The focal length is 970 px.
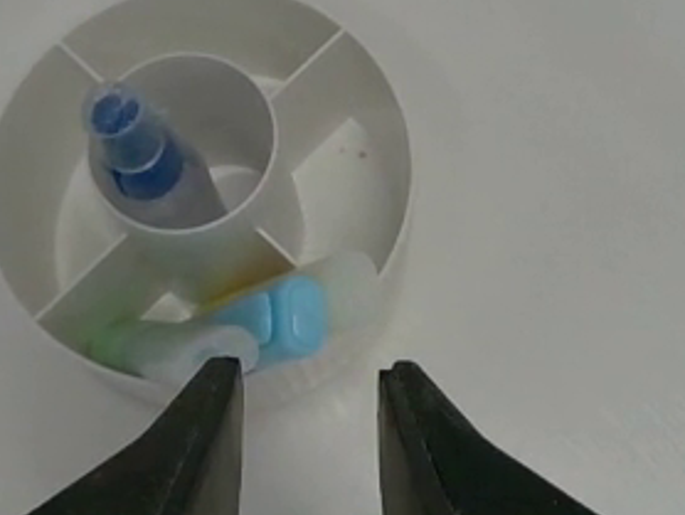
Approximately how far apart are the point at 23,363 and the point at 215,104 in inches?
5.99

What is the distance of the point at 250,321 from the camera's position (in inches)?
10.75

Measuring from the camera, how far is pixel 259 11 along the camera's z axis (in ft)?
1.167

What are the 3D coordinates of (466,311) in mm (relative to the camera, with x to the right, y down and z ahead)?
(51, 22, 399)

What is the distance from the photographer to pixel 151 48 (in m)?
0.364

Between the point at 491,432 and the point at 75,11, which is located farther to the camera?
the point at 75,11

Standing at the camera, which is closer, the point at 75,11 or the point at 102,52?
the point at 102,52

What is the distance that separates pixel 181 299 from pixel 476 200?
0.136 m

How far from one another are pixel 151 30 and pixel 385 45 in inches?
4.77

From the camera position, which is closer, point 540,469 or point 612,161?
point 540,469

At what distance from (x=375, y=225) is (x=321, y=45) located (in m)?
0.072

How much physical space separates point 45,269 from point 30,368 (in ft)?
0.178

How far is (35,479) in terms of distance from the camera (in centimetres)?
38.7

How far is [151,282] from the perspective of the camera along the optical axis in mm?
343

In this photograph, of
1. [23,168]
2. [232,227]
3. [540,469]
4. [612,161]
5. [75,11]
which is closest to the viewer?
[232,227]

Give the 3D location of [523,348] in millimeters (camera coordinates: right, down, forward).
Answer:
(73, 37, 394)

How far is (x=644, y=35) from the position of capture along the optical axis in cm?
43.3

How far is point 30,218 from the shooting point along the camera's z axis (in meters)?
0.362

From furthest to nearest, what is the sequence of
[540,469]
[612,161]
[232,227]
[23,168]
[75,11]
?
1. [75,11]
2. [612,161]
3. [540,469]
4. [23,168]
5. [232,227]

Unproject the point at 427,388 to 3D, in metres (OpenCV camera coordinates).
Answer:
(0.011, 0.018, 0.132)

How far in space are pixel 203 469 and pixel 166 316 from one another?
260 millimetres

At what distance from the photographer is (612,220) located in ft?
1.339

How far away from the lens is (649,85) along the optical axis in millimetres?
425
